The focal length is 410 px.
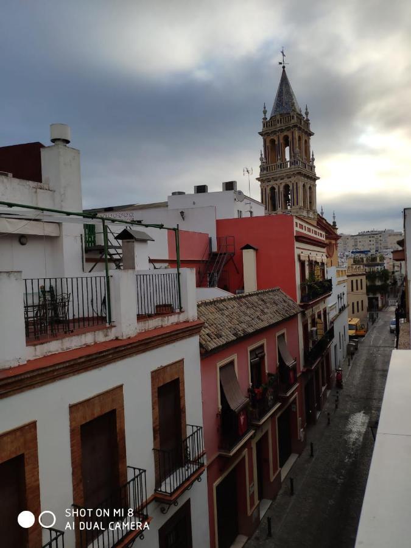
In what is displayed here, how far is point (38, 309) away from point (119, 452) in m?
2.92

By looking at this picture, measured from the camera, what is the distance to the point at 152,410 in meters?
8.34

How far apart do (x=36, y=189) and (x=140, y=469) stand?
27.5 feet

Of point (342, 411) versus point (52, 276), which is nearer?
point (52, 276)

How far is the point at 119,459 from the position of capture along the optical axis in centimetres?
730

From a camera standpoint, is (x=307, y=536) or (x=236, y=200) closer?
(x=307, y=536)

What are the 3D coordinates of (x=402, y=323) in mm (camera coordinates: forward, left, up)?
(16812, -8110, -2021)

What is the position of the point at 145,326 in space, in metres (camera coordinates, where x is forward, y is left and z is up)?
(8.46, 1.24, -1.08)

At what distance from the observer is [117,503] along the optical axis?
7.22 m

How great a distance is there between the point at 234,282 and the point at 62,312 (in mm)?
13485

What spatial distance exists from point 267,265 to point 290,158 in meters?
36.4

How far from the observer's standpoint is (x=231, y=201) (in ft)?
97.1

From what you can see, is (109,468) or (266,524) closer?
(109,468)

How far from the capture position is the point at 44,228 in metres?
11.4

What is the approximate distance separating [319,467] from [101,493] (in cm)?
1226

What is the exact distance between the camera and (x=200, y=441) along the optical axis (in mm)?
9875

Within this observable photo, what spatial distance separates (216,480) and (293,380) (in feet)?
20.8

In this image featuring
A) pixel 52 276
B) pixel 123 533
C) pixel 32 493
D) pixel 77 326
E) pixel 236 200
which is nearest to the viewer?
pixel 32 493

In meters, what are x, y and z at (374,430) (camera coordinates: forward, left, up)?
(19.12, -7.91, -7.35)

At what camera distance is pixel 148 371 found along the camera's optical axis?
8305mm

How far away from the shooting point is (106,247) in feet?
25.3

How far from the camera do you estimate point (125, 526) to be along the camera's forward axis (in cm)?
703

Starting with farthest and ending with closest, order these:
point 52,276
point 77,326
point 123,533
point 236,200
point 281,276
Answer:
point 236,200 → point 281,276 → point 52,276 → point 77,326 → point 123,533
